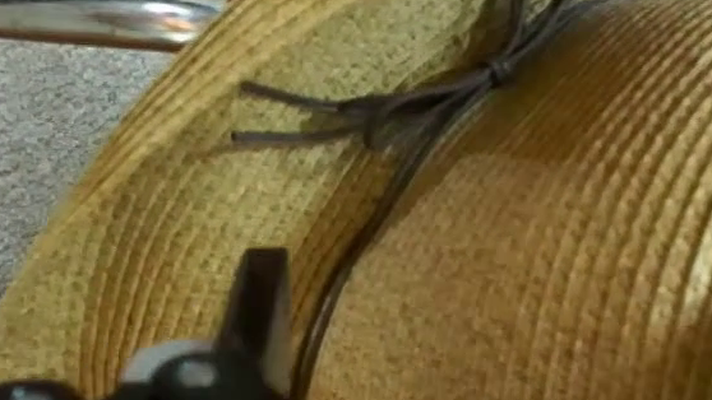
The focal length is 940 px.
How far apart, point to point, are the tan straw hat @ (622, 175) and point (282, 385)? Approx. 7.9 centimeters
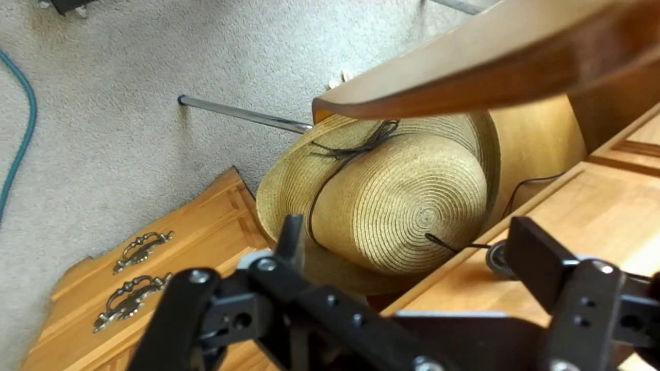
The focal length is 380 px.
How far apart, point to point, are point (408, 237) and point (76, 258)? Approx. 67.5 centimeters
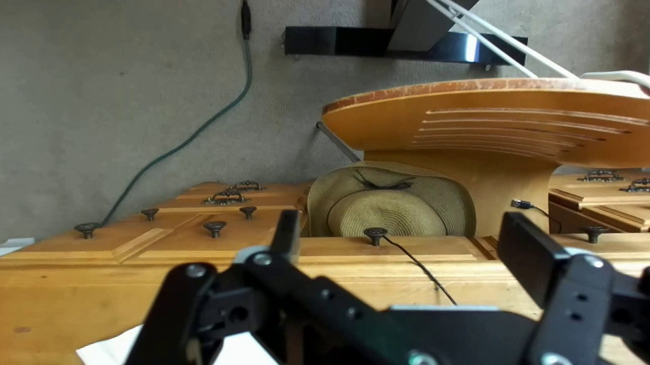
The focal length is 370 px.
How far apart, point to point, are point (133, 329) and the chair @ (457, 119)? Approx. 42.8 centimeters
